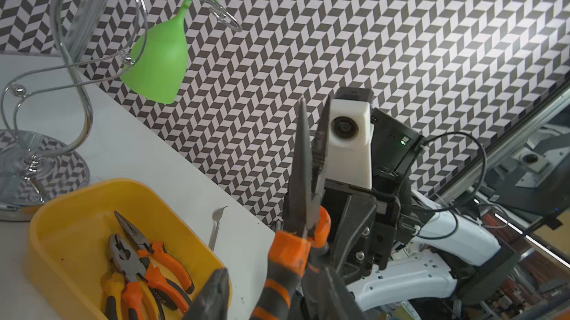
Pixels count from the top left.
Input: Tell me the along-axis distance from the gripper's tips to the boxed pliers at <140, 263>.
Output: 6.0 inches
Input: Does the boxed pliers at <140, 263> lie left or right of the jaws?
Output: left
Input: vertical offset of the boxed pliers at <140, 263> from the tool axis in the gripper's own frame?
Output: down: 7.9 inches
